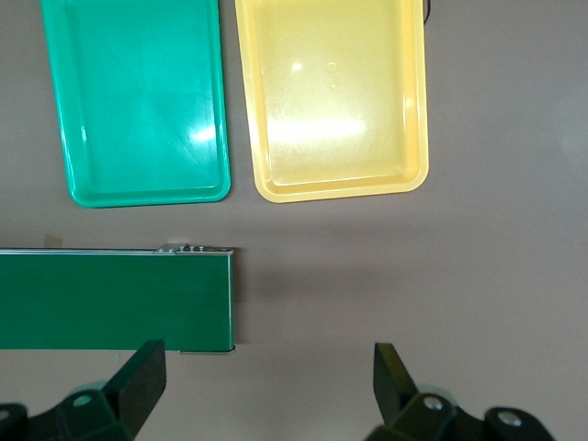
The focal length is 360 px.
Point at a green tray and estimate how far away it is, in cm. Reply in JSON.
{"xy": [135, 63], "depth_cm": 54.1}
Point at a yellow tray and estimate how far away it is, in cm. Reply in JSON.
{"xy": [333, 68], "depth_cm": 54.0}
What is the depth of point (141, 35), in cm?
53.5
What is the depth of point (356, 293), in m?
0.593
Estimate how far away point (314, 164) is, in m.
0.563
